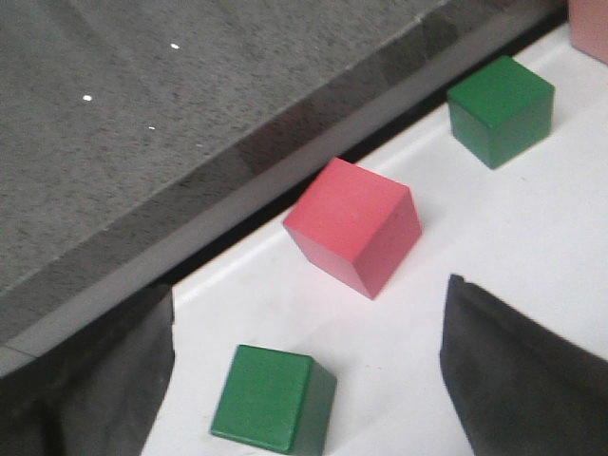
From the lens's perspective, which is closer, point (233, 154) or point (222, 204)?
point (233, 154)

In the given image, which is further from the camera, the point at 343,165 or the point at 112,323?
the point at 343,165

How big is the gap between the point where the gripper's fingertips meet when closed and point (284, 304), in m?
0.217

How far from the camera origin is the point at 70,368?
7.6 centimetres

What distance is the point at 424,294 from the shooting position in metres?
0.302

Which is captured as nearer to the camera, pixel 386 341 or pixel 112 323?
pixel 112 323

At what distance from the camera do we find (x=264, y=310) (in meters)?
0.333

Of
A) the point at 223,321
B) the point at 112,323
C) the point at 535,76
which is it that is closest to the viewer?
the point at 112,323

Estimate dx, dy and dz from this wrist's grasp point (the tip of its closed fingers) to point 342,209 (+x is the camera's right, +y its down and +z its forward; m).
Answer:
(0.024, -0.033, 0.170)

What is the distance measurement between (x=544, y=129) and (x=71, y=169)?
0.336m

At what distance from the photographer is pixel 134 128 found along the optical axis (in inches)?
13.60

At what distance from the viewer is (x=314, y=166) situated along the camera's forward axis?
366mm

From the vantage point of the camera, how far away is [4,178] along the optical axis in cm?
36.9

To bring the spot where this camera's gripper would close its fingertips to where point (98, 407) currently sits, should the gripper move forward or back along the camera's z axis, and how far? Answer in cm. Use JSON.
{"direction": "back", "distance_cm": 3.7}

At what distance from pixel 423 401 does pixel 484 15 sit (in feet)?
0.849

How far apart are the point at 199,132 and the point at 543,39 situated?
286 mm

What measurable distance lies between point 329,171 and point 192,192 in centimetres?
9.2

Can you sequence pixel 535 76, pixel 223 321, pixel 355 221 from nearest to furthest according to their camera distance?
pixel 355 221 → pixel 535 76 → pixel 223 321

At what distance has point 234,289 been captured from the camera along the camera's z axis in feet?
1.154

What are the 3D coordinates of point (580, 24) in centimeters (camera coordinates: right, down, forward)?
(19.9, -13.3, 34.1)

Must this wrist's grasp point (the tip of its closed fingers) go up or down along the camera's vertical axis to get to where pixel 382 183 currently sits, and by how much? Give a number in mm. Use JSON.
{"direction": "up", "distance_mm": 48}

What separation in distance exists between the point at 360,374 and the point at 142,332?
0.216m

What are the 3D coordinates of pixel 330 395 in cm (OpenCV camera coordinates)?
(1.5, 11.1, 27.9)

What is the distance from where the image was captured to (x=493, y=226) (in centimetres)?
31.2

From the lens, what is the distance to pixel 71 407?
0.071 meters

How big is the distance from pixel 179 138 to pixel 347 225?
0.133 metres

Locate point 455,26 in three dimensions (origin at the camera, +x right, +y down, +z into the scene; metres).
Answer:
(0.103, -0.125, 0.323)
